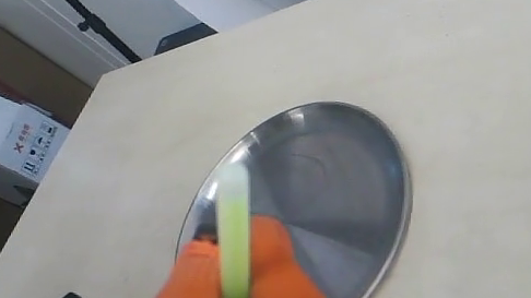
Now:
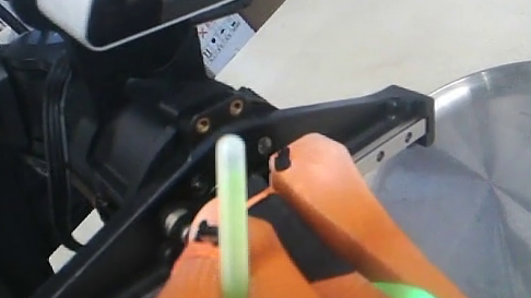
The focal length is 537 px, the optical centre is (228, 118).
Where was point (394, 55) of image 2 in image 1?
[192, 128]
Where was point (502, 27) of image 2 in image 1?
[266, 85]
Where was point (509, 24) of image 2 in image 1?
[270, 81]
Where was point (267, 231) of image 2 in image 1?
moved
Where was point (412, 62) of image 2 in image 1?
[207, 131]
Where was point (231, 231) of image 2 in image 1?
moved
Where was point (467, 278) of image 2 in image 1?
out of view
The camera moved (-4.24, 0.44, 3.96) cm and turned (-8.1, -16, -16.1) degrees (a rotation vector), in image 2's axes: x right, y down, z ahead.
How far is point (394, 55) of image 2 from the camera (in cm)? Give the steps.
Match in image 1: (192, 128)
Lens distortion: small
With the camera's turn undone = (192, 128) rotated by (8.1, 16, 16.1) degrees = (352, 62)
Shift in x = 352 − 394 = -42 px
Pixels from centre = 352 − 228 = 124 px
Depth = (focal length × move right − pixels from centre × move ahead) ÷ shift = (537 × (-4.24) − 124 × 3.96) ÷ (-42) = (-2276.88 − 491.04) ÷ (-42) = -2767.92 ÷ (-42) = 65.9 cm
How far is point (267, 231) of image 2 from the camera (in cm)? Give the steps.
Match in image 1: it moved, so can't triangulate
Estimated depth ≈ 10.9 cm
